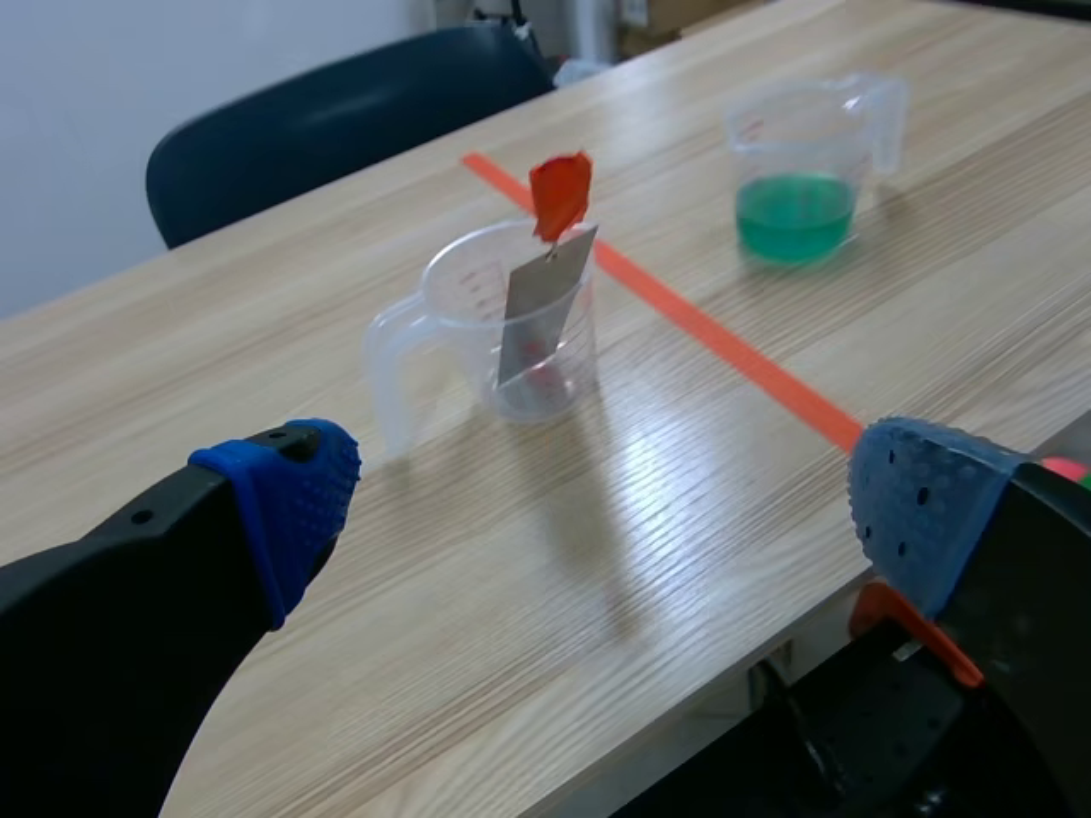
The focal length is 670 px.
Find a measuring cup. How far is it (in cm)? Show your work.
Position in the image: (836, 123)
Endpoints: (814, 81), (832, 251)
Apparent size = √((832 - 814)² + (251 - 81)²) = 171 px
Physical size ≈ 11.1 cm
Distance = focal length × physical size / apparent size = 670 × 11.1 / 171 = 43.5 cm
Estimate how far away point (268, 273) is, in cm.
56.2
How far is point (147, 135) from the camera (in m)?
1.055
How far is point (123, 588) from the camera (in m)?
0.070
